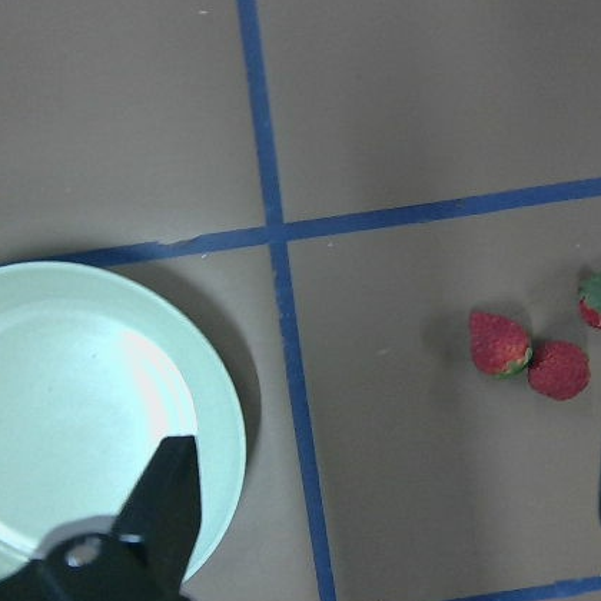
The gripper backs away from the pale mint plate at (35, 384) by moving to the right.
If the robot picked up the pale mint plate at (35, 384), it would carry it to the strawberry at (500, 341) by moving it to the right in the frame.
